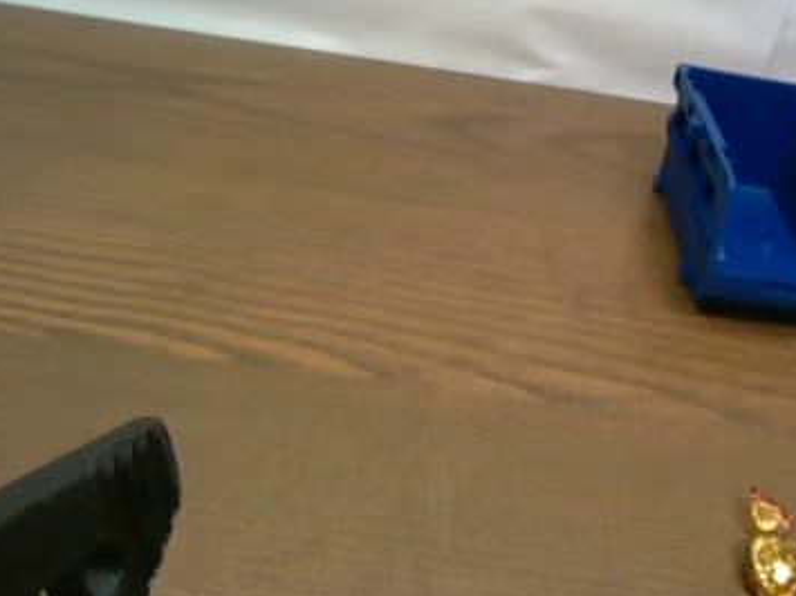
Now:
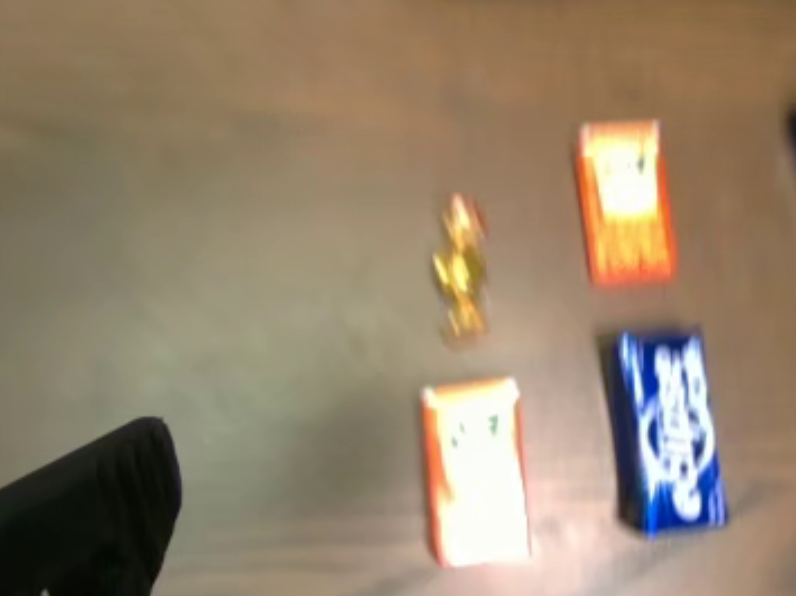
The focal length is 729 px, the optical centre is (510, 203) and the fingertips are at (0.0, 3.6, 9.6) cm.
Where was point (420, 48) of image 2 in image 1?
[698, 362]
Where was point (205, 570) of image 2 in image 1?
out of view
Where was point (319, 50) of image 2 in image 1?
[609, 349]
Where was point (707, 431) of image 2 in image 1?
out of view
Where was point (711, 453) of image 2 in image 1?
out of view
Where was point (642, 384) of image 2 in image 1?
out of view
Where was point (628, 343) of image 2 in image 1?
out of view
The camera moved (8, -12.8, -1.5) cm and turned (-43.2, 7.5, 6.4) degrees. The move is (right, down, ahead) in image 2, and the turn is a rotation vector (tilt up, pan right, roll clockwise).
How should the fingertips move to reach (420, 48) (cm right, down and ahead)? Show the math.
In image 1: (698, 362)
Lens distortion: small
Corrected for the turn = (698, 362) rotated by (43.2, -7.5, -6.4) degrees = (598, -250)
Parallax in y = -250 - 48 = -298 px
Pixels from centre = -250 - 203 = -453 px
Depth = (focal length * move down - pixels from centre * move ahead) / parallax = (729 * (-12.8) - (-453) * (-1.5)) / (-298) = (-9331.2 - 679.5) / (-298) = -10010.7 / (-298) = 33.6 cm
Right of the camera = (x - centre x) * depth / focal length = (420 - 510) * 33.6 / 729 = -4.1 cm
Down from the camera = (y - centre y) * depth / focal length = (48 - 203) * 33.6 / 729 = -7.1 cm
Offset = (right, down, depth) - fingertips = (-4.1, -7.1, 33.6) - (0.0, 3.6, 9.6) = (-4.1, -10.7, 24.0) cm
Is that point where the fingertips would close? no
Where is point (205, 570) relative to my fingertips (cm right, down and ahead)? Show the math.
In image 1: out of view, so can't triangulate
Depth by eye ≈ 26.7 cm
Right of the camera ≈ -11.3 cm
Down from the camera ≈ 13.6 cm
Offset = (right, down, depth) - fingertips = (-11.3, 13.6, 26.7) - (0.0, 3.6, 9.6) = (-11.3, 10.0, 17.1) cm
Is that point where the fingertips would close? no
